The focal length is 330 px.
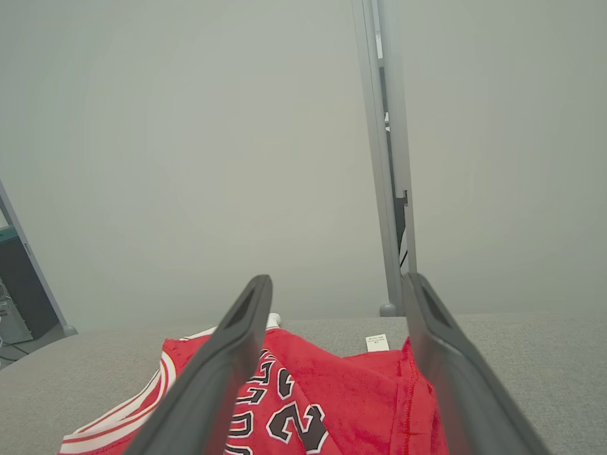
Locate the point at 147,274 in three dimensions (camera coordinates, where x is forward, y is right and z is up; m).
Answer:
(0.875, -0.403, -0.123)

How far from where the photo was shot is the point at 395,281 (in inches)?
28.27

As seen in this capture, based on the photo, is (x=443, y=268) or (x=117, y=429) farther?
(x=443, y=268)

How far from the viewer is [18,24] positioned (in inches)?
30.16

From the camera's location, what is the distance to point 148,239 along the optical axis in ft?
2.76

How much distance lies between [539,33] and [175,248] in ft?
2.82

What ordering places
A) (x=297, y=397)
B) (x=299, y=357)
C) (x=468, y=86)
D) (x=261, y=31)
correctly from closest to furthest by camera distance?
(x=297, y=397) < (x=299, y=357) < (x=468, y=86) < (x=261, y=31)

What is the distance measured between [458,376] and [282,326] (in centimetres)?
45.7

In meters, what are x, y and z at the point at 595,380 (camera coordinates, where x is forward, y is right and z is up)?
(0.260, 0.267, -0.140)

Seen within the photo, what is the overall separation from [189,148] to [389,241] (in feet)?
1.58

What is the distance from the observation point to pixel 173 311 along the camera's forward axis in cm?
88.7

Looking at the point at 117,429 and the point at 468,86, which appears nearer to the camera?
the point at 117,429

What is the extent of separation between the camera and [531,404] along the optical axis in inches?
9.87

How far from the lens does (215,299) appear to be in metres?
0.84

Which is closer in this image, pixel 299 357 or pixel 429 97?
pixel 299 357

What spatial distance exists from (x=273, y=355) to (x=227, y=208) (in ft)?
1.53

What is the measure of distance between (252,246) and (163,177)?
252mm

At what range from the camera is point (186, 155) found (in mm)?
758

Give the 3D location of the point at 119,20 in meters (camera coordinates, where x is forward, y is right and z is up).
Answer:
(0.712, -0.369, 0.417)

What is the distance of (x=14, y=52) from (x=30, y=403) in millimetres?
778

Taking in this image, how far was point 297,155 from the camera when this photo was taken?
698 millimetres

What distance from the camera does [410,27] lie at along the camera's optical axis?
0.59m

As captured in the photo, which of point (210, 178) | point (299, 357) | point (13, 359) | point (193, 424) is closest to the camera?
point (193, 424)
